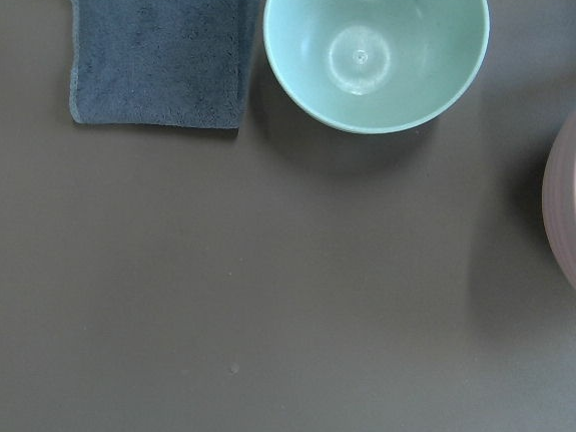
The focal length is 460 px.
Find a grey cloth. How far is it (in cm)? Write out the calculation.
Location: (162, 36)
Edges: (74, 48), (250, 48)
Size in pixels = 250 - 74 = 176 px
Actual size ≈ 13.1 cm
Depth = focal length · actual size / size in pixels = 460 · 13.1 / 176 = 34.2 cm
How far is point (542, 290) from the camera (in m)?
0.32
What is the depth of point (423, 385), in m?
0.32
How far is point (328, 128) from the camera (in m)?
0.33
